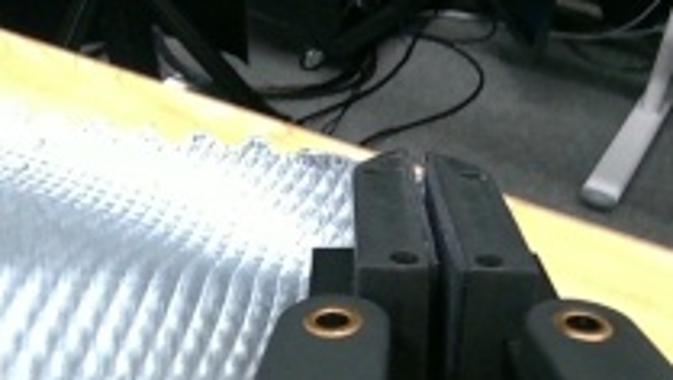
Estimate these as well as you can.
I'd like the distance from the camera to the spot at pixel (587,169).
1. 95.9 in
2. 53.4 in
2. 53.4 in
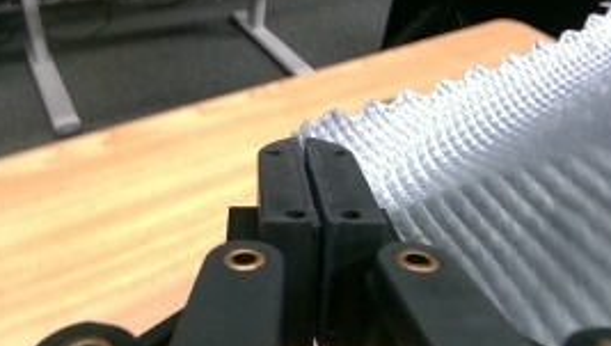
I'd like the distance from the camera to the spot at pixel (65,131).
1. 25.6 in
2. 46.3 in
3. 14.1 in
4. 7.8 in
2. 46.3 in
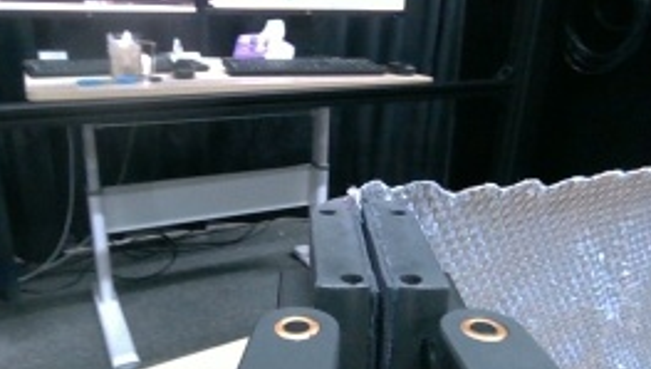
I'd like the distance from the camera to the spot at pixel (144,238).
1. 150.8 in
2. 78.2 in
2. 78.2 in
